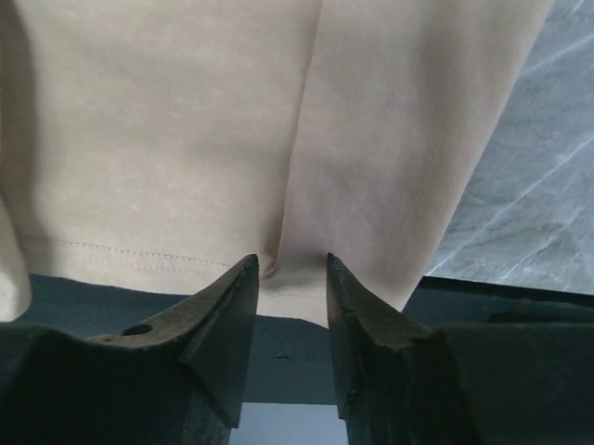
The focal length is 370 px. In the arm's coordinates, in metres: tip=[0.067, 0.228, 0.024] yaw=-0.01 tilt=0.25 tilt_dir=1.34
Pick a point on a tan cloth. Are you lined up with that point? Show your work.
Tan cloth: pixel (161, 120)
Spot straight below the gripper: (291, 259)
Gap right in the image ≈ -0.043 m
Gap up in the image ≈ 0.058 m
Image right, in the arm's axes = (cos(yaw), sin(yaw)) = (cos(-0.01), sin(-0.01)) = (1.000, -0.010)
Image up, in the arm's axes = (-sin(yaw), cos(yaw)) = (0.010, 1.000)
Move = gap right × image right + gap up × image up = -0.043 × (1.000, -0.010) + 0.058 × (0.010, 1.000) = (-0.042, 0.058) m
New position = tip + move = (0.067, 0.228) + (-0.042, 0.058) = (0.025, 0.286) m
Length of the move = √((-0.042)² + 0.058²) = 0.072 m
Lined up (within 0.02 m)? 0.072 ≥ 0.02, so no
